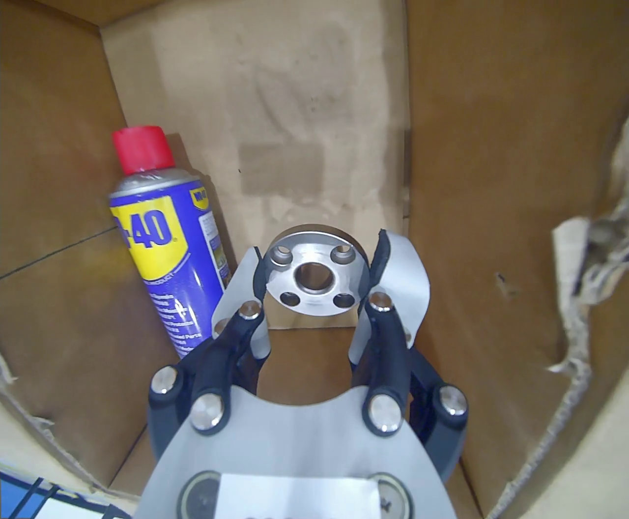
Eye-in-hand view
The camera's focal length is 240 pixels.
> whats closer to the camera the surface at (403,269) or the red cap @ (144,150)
the surface at (403,269)
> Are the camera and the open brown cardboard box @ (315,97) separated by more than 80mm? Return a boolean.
true
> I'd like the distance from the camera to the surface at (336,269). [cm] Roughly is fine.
11cm
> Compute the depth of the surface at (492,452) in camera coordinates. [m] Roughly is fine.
0.10m
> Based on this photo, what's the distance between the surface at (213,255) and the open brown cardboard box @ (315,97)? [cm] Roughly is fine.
14cm
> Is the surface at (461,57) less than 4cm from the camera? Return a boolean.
false
